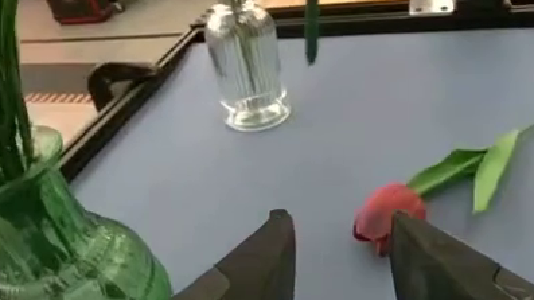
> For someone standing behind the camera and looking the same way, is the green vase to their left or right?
left
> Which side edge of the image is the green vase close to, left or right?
left
